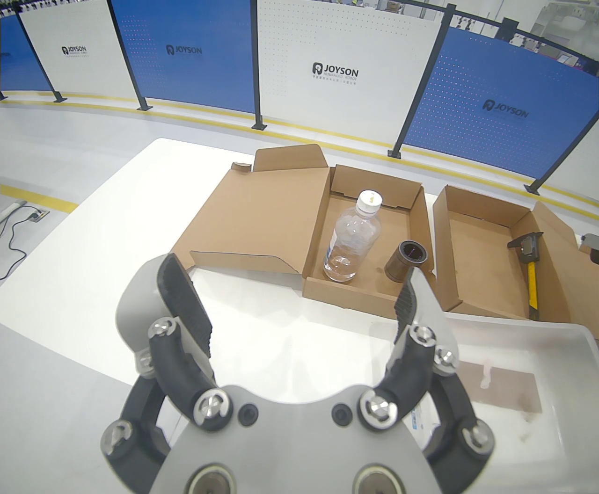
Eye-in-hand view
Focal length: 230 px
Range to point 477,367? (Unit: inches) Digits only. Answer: 13.6
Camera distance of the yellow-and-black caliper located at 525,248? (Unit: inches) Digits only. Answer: 17.7
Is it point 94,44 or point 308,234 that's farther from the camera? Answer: point 94,44
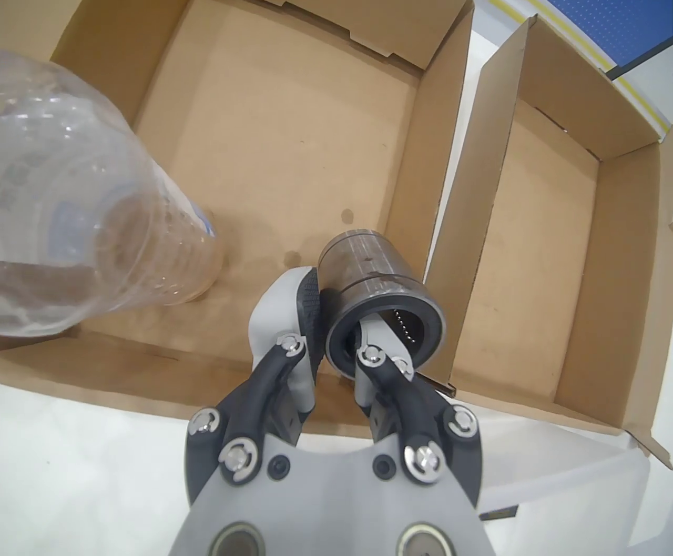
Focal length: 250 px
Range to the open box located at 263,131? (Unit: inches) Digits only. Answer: 7.5
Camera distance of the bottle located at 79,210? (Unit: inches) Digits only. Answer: 1.8
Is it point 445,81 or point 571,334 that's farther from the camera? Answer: point 571,334
